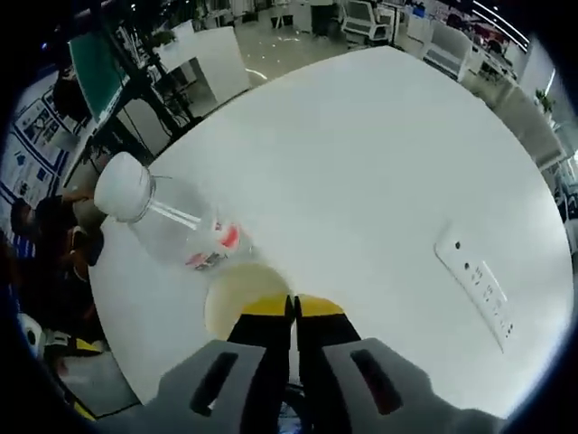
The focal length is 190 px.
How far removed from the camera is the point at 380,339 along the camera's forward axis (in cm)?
16.2

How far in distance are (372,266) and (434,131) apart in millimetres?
283

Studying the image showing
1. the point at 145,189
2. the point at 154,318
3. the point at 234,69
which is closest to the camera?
the point at 145,189

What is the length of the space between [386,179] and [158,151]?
6.293 feet

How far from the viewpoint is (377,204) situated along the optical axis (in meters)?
0.223

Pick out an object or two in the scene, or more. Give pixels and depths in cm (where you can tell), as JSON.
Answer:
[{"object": "white power strip", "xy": [478, 285]}, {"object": "table", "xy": [361, 136], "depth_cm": 26.7}, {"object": "cup", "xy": [233, 297]}, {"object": "bottle", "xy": [172, 226], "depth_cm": 9.8}]

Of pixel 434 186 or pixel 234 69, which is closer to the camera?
pixel 434 186

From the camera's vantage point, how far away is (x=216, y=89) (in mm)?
1408

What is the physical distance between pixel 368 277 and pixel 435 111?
0.376 m

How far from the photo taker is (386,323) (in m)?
0.168

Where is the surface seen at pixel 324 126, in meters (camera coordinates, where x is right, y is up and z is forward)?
(0.052, 0.141, 0.285)

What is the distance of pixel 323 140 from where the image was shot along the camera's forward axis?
0.272 m

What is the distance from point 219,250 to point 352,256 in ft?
0.467

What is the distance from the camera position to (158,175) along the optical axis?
296 mm

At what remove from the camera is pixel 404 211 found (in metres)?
0.215

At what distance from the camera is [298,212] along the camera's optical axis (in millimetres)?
233

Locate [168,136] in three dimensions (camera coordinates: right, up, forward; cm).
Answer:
(-115.9, 70.8, 140.3)

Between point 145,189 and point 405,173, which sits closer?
point 145,189
